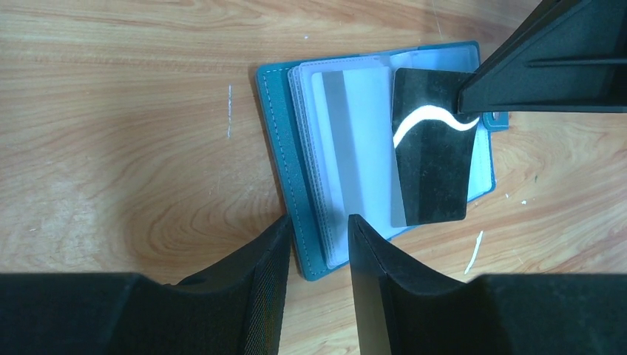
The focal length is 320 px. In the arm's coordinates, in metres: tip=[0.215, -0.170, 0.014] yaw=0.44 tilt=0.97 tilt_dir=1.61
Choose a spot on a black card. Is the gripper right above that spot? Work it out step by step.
Black card: pixel (434, 132)
Going straight down, the gripper lands at: (317, 220)
Offset right in the picture ≈ 0.069 m
Offset up in the picture ≈ 0.046 m
Picture right, in the arm's axes = (cos(yaw), sin(yaw)) = (cos(0.44), sin(0.44)) = (0.905, 0.426)
Picture up, in the arm's axes = (-sin(yaw), cos(yaw)) = (-0.426, 0.905)
Move = offset right * picture right + offset up * picture up = 0.069 * (0.905, 0.426) + 0.046 * (-0.426, 0.905) = (0.043, 0.071) m
Target = tip + move = (0.215, -0.170) + (0.043, 0.071) = (0.258, -0.099) m
Length of the move = sqrt(0.043^2 + 0.071^2) = 0.083 m
Lined up (within 0.02 m)? 0.083 >= 0.02, so no
